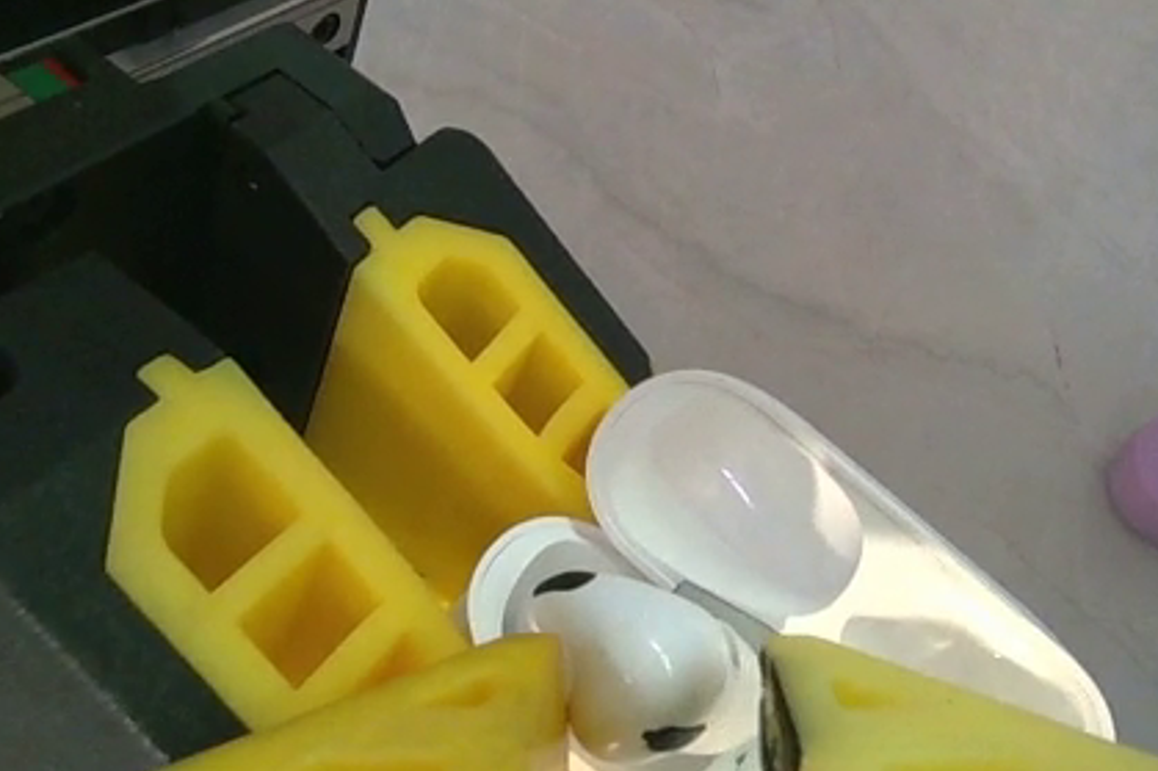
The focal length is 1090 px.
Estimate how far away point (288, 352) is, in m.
0.121
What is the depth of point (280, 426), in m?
0.095
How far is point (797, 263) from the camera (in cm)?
39.3
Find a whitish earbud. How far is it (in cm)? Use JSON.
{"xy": [667, 681], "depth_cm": 8.9}
